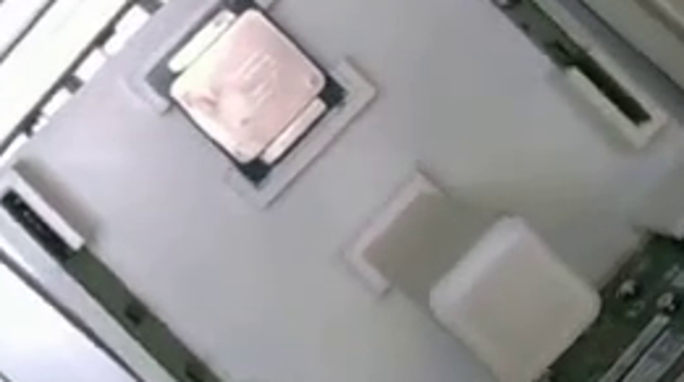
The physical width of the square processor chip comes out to 0.051 metres.
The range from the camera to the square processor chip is 0.351 metres.
